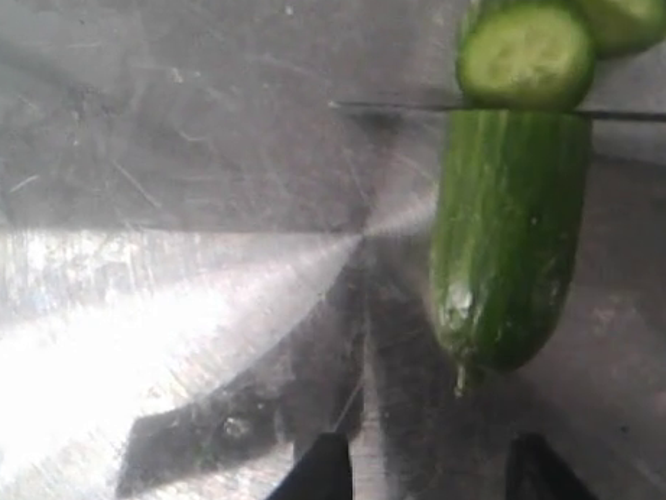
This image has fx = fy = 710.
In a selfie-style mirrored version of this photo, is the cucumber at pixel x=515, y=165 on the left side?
yes

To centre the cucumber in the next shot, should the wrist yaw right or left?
right

